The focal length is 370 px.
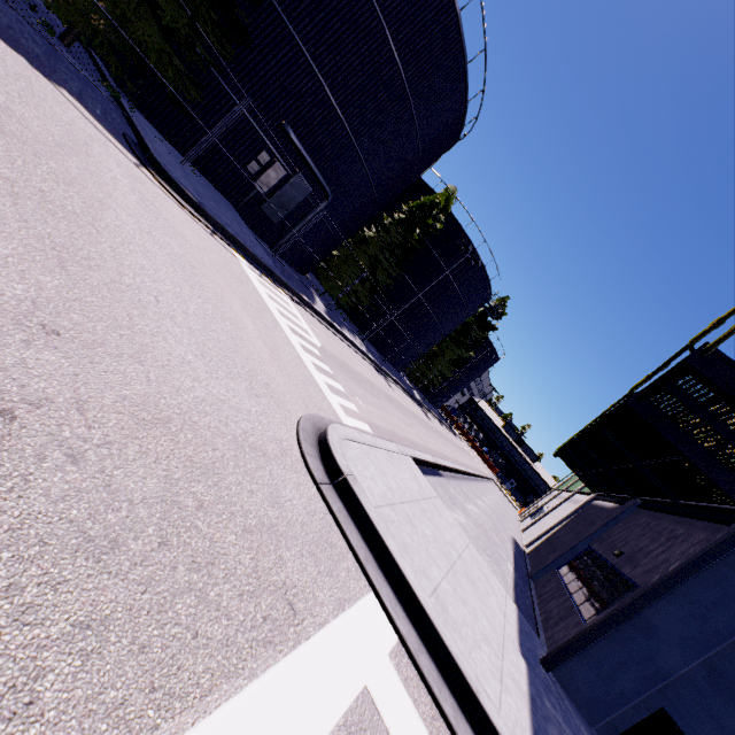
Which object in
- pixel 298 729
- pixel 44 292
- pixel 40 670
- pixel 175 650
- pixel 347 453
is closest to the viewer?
pixel 40 670

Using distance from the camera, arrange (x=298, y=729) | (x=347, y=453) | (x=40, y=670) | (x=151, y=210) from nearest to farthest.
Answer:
(x=40, y=670), (x=298, y=729), (x=347, y=453), (x=151, y=210)

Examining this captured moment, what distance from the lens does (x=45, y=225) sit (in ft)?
12.0

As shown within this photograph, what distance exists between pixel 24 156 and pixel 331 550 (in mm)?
5697

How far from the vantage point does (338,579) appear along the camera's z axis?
12.1 ft

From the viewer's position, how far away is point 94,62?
1196cm

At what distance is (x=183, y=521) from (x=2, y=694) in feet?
4.02

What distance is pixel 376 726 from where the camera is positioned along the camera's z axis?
9.09ft

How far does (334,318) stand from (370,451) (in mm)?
15487

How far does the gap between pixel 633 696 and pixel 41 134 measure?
12892mm

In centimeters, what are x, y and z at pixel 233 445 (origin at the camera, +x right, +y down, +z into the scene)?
(-137, 80, 377)

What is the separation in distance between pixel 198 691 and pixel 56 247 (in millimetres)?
3932

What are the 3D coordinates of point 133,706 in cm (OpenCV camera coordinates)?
(-105, 153, 166)

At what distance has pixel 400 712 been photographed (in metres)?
3.10

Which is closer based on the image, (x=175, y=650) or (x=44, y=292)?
(x=175, y=650)

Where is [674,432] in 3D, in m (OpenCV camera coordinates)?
(6.24, 1.32, 7.46)

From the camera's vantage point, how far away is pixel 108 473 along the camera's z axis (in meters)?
2.35

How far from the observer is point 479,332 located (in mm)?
47156

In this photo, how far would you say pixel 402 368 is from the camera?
37094mm

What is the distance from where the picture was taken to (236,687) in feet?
6.88

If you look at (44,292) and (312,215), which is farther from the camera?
(312,215)

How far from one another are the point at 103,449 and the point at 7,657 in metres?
1.22

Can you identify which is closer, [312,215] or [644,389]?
[644,389]
